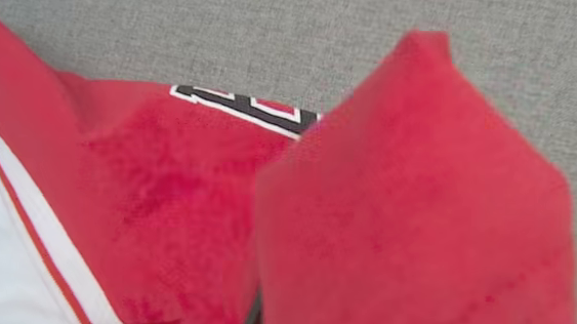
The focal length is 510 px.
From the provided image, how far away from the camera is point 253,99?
20.8cm

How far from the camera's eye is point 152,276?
196 millimetres

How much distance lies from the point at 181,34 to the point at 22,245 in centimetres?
11.6

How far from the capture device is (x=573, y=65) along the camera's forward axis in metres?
0.190

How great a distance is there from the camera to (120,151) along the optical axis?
200 mm

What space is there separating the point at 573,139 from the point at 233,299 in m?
0.138

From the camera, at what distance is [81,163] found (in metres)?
0.201

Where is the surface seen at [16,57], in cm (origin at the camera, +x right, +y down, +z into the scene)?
(-11.0, -4.2, 21.1)

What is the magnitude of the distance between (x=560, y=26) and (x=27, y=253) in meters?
0.229

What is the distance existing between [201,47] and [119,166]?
0.068 m

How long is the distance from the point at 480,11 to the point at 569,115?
53 mm

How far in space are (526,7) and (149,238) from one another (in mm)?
171

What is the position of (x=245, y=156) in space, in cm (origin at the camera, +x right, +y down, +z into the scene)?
(-1.7, -0.2, 20.1)

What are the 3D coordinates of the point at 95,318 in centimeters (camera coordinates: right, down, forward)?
(-7.8, 6.3, 19.7)

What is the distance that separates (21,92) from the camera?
0.683 feet

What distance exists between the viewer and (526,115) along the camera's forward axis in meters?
0.189

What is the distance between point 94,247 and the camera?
201 millimetres

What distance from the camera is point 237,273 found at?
0.193 m
